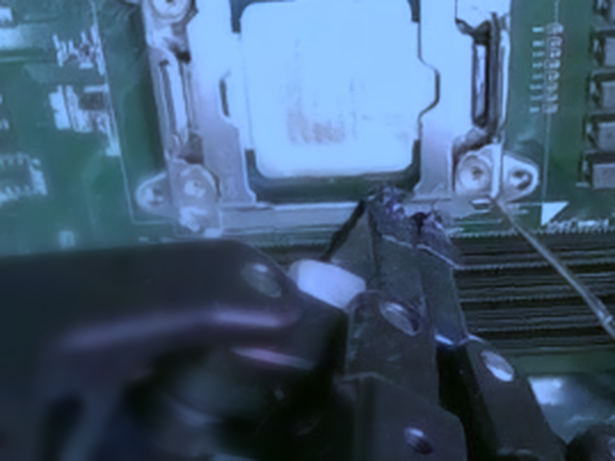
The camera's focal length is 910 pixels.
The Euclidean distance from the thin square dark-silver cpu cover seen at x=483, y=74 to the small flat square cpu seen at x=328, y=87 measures 37 mm.
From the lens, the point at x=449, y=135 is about 219 mm away.
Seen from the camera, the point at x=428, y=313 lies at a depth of 131 mm.
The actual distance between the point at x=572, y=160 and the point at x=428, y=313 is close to 114 mm.
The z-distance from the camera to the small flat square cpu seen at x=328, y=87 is 214 mm.
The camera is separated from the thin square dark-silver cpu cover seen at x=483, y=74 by 215 mm.
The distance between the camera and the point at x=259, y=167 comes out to 224 mm.
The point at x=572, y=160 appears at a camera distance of 229 mm.
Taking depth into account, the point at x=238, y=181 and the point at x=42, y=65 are 54 mm apart.
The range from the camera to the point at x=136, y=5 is 215 mm.
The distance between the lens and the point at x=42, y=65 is 222 mm.
